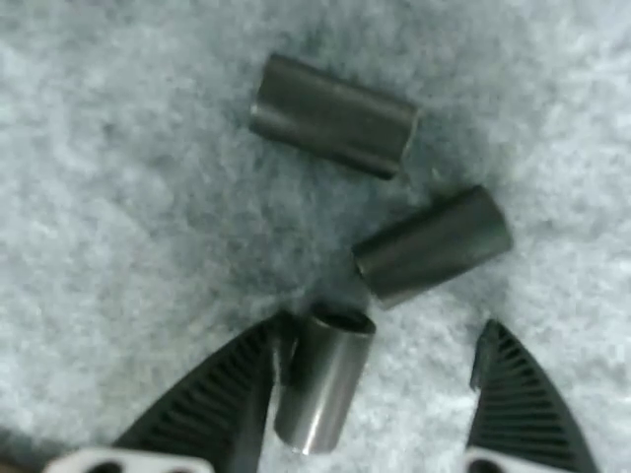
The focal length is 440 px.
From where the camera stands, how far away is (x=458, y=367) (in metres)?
0.114

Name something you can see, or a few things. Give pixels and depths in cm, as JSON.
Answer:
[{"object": "table", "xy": [119, 197], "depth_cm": 10.1}]

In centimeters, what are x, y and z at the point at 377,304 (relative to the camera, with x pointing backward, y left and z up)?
(-10.9, -1.2, -1.6)

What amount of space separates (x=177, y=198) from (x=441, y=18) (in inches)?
2.72

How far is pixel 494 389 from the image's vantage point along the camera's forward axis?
9.2 cm

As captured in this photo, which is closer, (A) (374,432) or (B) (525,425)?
(B) (525,425)

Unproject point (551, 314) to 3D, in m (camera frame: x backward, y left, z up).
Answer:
(-0.112, -0.056, -0.019)

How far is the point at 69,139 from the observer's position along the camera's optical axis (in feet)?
0.318

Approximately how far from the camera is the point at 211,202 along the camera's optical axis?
0.101 meters

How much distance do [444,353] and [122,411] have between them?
0.275 feet

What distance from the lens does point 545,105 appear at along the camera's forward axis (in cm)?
9.9

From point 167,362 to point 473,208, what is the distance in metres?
0.082

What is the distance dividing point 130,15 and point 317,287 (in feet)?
0.233

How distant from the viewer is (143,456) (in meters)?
0.072

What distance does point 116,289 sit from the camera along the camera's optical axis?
10.6 cm

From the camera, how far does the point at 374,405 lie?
117 mm

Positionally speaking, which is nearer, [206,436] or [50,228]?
[206,436]
